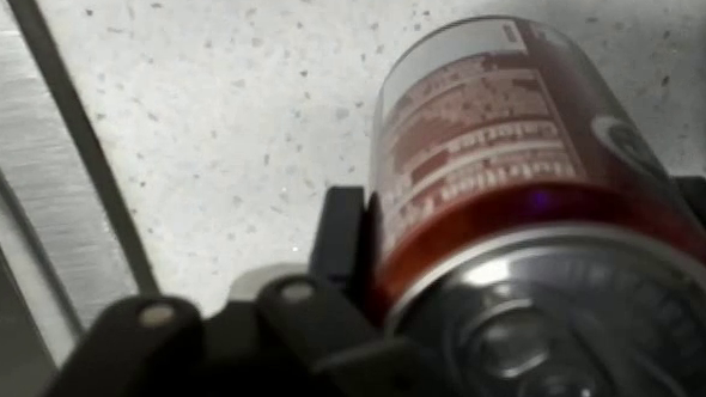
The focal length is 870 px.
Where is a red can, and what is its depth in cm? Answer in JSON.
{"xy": [551, 261], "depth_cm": 12.7}
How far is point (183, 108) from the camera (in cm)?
25.9
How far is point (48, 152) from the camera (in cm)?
26.6
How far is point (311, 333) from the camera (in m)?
0.112
